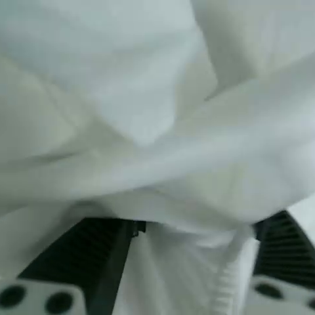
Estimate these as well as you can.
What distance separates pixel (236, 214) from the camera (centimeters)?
13.7
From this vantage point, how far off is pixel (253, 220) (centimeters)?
13.5
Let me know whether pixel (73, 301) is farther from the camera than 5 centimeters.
yes
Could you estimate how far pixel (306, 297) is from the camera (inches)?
3.3
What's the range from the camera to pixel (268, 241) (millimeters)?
110
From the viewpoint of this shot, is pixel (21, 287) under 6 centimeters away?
no
